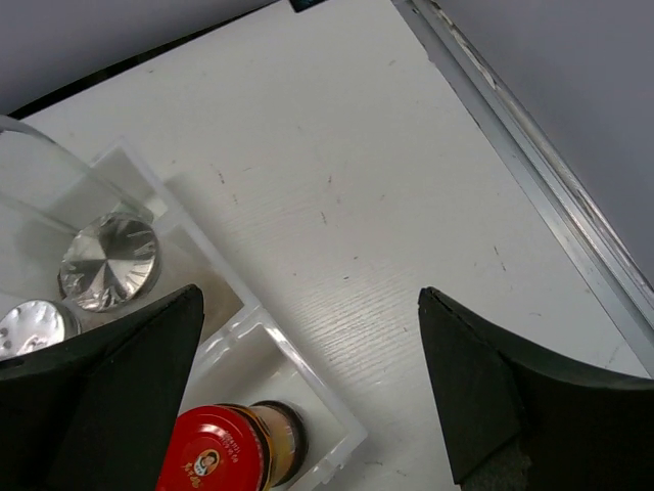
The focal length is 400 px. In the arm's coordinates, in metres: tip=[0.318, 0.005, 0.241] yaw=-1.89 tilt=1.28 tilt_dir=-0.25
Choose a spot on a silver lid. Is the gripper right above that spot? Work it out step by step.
Silver lid: at (109, 265)
Where the gripper would land: (372, 364)
Error right in the picture ≈ -0.152 m
Error up in the picture ≈ 0.046 m
Picture right, in the arm's axes = (cos(yaw), sin(yaw)) = (cos(-1.89), sin(-1.89)) = (-0.314, -0.949)
Picture up, in the arm's axes = (-sin(yaw), cos(yaw)) = (0.949, -0.314)
Move = error right · picture right + error up · picture up = -0.152 · (-0.314, -0.949) + 0.046 · (0.949, -0.314) = (0.091, 0.130) m
New position = tip + move = (0.318, 0.005) + (0.091, 0.130) = (0.409, 0.135) m
Length of the move = √(0.091² + 0.130²) = 0.159 m
Lined up (within 0.02 m)? 0.159 ≥ 0.02, so no
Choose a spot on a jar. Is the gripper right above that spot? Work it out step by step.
Jar: at (232, 447)
Where the gripper would land: (372, 364)
Error right in the picture ≈ -0.066 m
Error up in the picture ≈ -0.060 m
Picture right, in the arm's axes = (cos(yaw), sin(yaw)) = (cos(-1.89), sin(-1.89)) = (-0.314, -0.949)
Picture up, in the arm's axes = (-sin(yaw), cos(yaw)) = (0.949, -0.314)
Move = error right · picture right + error up · picture up = -0.066 · (-0.314, -0.949) + (-0.060) · (0.949, -0.314) = (-0.036, 0.081) m
New position = tip + move = (0.318, 0.005) + (-0.036, 0.081) = (0.282, 0.086) m
Length of the move = √((-0.036)² + 0.081²) = 0.089 m
Lined up (within 0.02 m)? 0.089 ≥ 0.02, so no
